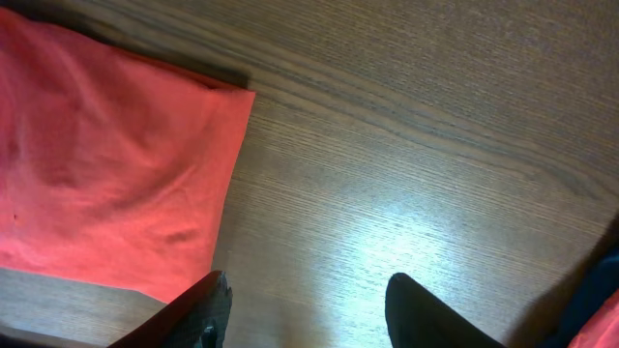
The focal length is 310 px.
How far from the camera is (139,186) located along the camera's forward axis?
0.795 ft

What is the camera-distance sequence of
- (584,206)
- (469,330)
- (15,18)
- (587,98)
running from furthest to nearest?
(584,206), (587,98), (15,18), (469,330)

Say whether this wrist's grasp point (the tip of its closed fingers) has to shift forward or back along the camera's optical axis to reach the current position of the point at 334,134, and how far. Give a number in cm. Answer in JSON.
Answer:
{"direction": "forward", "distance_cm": 14.6}

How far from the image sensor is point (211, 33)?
0.216 m

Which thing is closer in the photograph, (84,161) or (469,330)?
(469,330)

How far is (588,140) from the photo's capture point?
239 mm

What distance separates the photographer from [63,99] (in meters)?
0.221

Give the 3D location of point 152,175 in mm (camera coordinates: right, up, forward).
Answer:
(-119, -2, 240)

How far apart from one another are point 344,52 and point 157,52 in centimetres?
13.3

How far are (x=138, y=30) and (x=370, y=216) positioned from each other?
0.223 meters

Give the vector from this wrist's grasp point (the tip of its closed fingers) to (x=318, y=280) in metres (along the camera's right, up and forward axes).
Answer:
(0.011, -0.065, 0.196)

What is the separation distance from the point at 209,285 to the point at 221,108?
168mm

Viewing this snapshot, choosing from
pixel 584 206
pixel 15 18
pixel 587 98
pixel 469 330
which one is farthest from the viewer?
pixel 584 206

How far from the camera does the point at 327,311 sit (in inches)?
11.97

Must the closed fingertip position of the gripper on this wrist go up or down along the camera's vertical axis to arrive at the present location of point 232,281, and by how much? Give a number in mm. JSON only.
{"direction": "down", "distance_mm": 67}

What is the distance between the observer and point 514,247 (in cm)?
27.5

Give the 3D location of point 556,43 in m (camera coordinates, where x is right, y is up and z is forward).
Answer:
(0.174, 0.090, 0.216)

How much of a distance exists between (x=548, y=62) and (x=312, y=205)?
7.94 inches

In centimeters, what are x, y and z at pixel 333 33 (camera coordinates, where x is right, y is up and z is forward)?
(1.8, 9.6, 21.6)

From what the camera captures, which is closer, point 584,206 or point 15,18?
point 15,18

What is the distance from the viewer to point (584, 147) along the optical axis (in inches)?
9.51

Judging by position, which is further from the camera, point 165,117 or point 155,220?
point 155,220

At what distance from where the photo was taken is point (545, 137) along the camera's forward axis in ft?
0.785

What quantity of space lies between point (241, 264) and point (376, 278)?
12.5cm

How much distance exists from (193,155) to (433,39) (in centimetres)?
19.2

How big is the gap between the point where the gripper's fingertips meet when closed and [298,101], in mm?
163

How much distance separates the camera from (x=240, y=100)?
0.227m
